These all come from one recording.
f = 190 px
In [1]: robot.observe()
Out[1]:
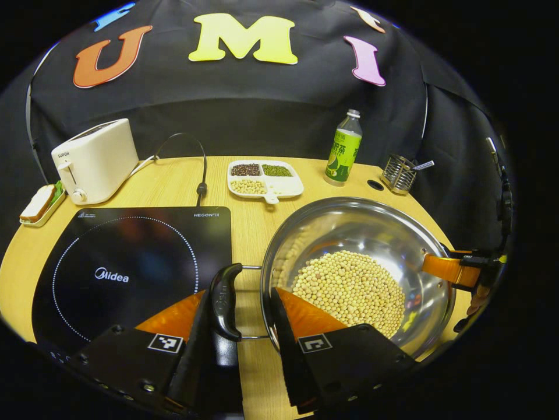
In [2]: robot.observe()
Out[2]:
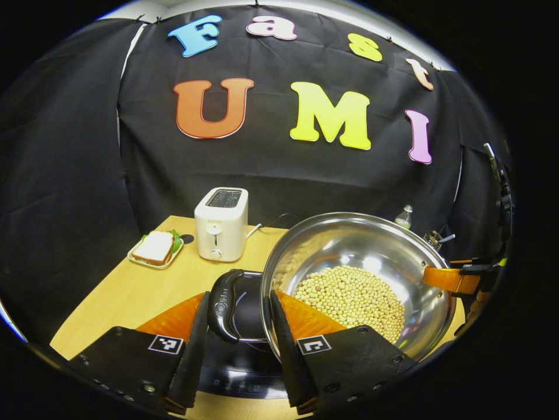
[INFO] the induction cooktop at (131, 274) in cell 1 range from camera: 0.132 m
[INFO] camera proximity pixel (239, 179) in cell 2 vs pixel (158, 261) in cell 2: pixel (158, 261) in cell 2
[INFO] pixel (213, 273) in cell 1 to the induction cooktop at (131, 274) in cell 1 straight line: 0.088 m
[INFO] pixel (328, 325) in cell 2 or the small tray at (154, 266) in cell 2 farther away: the small tray at (154, 266) in cell 2
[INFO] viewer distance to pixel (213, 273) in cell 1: 0.162 m
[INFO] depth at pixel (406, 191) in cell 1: 0.412 m
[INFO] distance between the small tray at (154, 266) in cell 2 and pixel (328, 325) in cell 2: 0.447 m
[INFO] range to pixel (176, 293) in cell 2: 0.321 m
